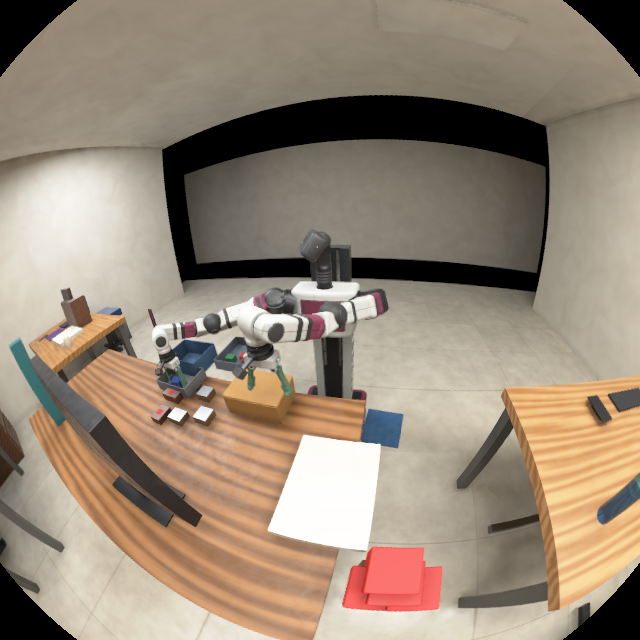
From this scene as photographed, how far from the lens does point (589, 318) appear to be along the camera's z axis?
5.060ft

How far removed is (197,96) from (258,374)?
320.1cm

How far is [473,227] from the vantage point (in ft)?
15.840

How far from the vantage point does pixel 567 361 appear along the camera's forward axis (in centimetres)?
168.6

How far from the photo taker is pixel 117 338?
2586 mm

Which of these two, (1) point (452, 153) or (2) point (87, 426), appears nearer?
(2) point (87, 426)

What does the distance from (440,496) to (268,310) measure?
1352 mm

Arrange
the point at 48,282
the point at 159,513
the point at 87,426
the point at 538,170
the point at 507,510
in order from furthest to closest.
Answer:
the point at 538,170
the point at 48,282
the point at 507,510
the point at 159,513
the point at 87,426

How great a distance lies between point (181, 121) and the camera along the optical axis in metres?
2.244

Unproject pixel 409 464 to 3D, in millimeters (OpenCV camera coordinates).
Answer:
(538, 869, 1209)

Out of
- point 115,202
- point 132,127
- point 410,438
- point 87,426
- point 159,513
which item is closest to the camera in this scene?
point 87,426

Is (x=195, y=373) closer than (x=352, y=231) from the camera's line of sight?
Yes

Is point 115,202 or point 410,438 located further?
point 115,202

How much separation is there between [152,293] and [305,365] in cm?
325.5

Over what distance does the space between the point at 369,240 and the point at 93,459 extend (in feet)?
20.005

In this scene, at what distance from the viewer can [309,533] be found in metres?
0.379

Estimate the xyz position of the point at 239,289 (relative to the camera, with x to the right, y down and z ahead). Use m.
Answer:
(-1.484, -0.562, 4.273)

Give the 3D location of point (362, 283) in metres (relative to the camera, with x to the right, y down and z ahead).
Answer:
(0.736, -0.632, 4.115)

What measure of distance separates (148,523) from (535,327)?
3.987 meters

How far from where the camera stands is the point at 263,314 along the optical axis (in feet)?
1.705

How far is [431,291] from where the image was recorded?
3646mm

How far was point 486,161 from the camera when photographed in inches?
155.72

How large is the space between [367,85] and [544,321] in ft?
13.236
